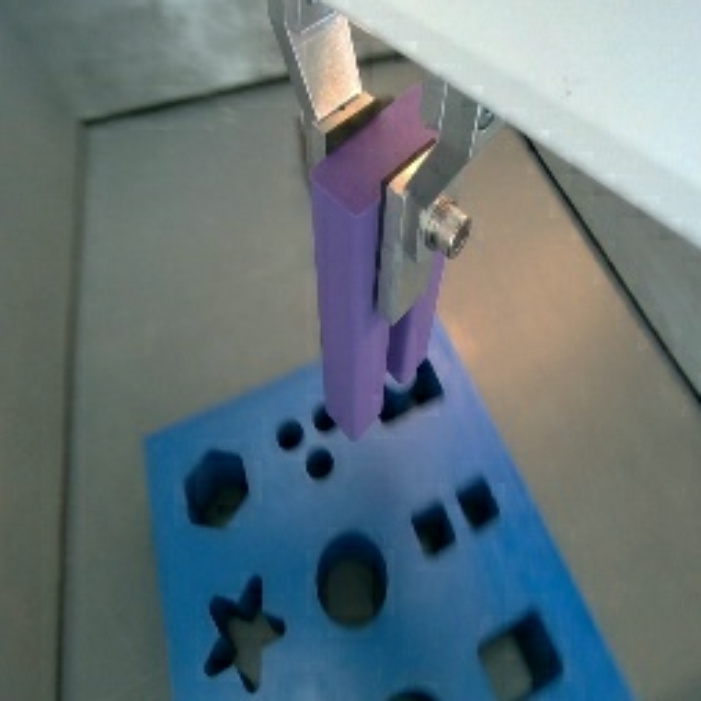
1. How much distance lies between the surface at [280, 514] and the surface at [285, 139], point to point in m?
0.376m
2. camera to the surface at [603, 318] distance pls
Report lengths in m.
0.412m
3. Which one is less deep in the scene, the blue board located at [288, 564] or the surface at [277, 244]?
the blue board located at [288, 564]
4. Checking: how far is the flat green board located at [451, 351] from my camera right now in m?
flat green board not found
